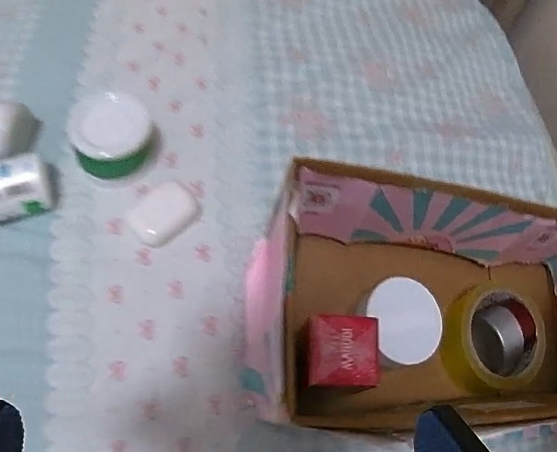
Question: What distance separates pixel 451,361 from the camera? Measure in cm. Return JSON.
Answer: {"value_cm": 35.6}

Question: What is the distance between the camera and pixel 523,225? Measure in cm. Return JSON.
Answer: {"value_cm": 35.9}

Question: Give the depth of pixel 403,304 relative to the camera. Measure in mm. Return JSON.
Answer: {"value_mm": 340}

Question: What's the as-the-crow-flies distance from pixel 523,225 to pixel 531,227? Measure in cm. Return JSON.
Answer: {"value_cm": 1.1}

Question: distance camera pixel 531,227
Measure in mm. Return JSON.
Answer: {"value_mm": 362}

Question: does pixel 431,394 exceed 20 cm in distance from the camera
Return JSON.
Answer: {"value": true}

